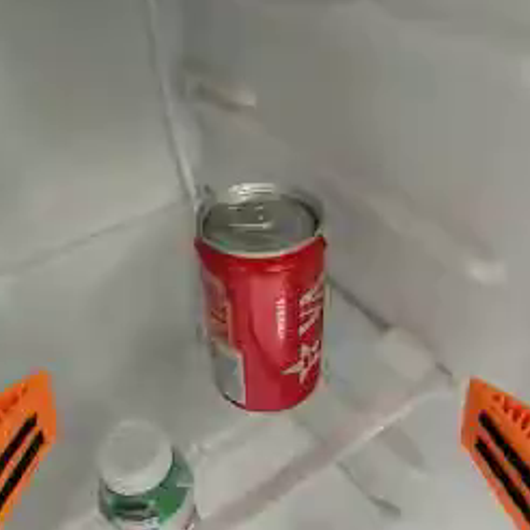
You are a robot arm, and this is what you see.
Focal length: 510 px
The overall length of the red can at (261, 248) works out to 109 mm.
The width across the red can at (261, 248) works out to 51 mm.
